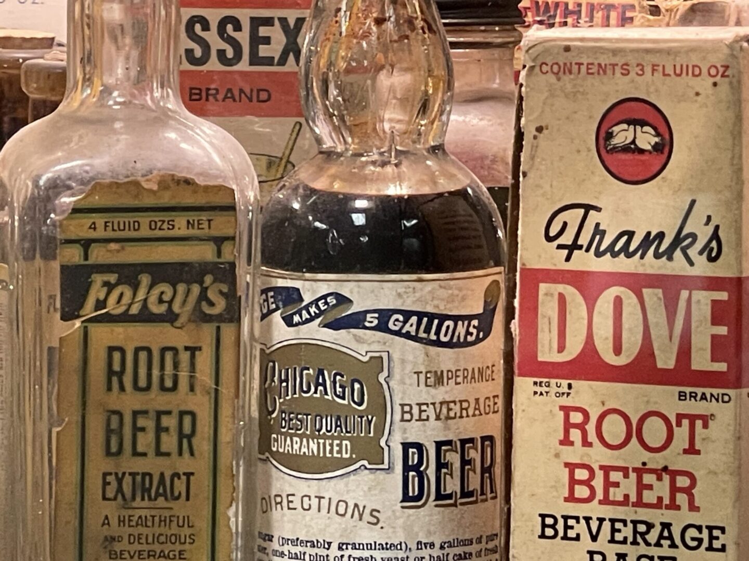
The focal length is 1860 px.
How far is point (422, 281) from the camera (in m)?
0.348
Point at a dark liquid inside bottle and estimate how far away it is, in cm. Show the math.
Position in the image: (381, 232)
Edges: (263, 230), (500, 235)
Apparent size = √((500 - 263)² + (235 - 230)²) = 237 px
Actual size ≈ 4.5 cm
Distance = focal length × actual size / apparent size = 1860 × 4.5 / 237 = 35.3 cm
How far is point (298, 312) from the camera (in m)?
0.352
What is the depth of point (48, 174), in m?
0.357
